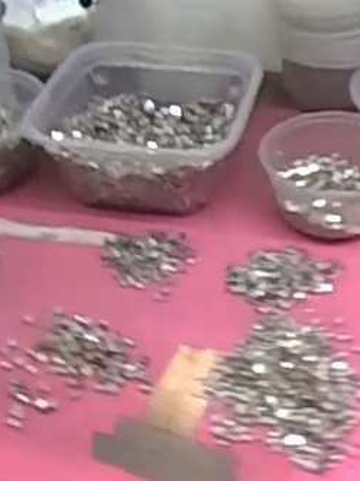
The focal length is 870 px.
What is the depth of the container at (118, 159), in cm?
74.3
